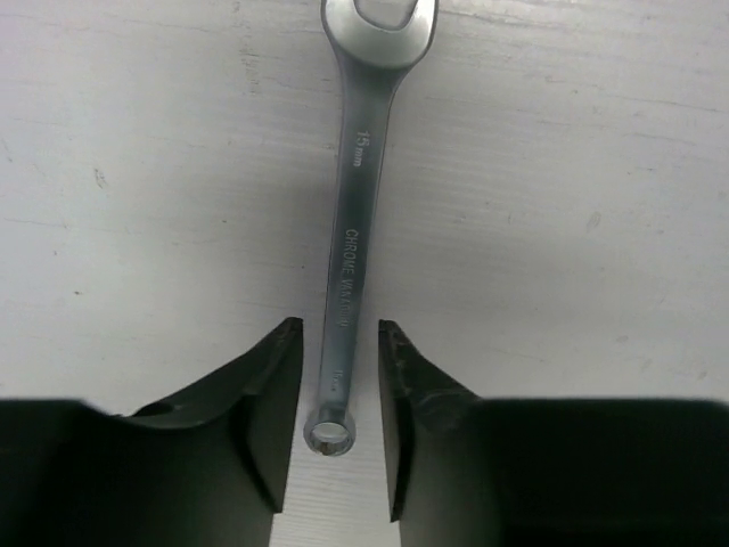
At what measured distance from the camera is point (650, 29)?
0.12 meters

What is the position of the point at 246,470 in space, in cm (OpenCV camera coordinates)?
(-1.8, 3.2, 7.4)

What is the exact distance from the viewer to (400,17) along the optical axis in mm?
121

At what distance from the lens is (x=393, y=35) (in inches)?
4.66

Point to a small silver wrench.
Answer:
[362,171]

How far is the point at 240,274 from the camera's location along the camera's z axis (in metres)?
0.17

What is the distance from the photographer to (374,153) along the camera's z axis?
0.13m

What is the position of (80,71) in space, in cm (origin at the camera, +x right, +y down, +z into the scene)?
(-8.3, -6.2, 13.3)

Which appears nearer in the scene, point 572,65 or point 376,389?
point 572,65

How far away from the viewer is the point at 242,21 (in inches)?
4.86

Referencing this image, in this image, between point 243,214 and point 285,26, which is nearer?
point 285,26

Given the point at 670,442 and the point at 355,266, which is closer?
the point at 670,442

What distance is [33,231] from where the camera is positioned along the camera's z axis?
0.529ft

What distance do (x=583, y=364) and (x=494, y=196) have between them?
0.273 feet

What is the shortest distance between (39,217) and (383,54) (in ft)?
0.43

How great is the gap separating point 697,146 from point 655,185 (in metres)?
0.01

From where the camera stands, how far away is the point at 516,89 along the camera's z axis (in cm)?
12.9

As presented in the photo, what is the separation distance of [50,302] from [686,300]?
243 millimetres
